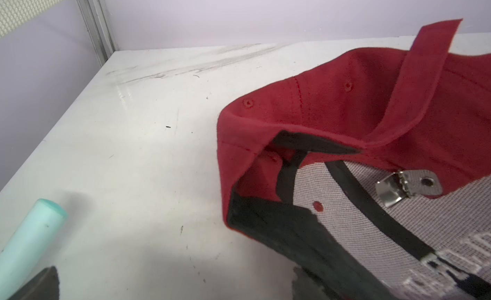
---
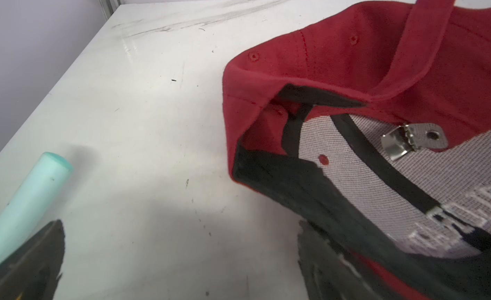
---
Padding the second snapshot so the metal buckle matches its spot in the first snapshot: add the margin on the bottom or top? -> top
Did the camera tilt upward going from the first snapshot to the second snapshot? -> no
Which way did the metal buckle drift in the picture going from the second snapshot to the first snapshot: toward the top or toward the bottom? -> toward the bottom
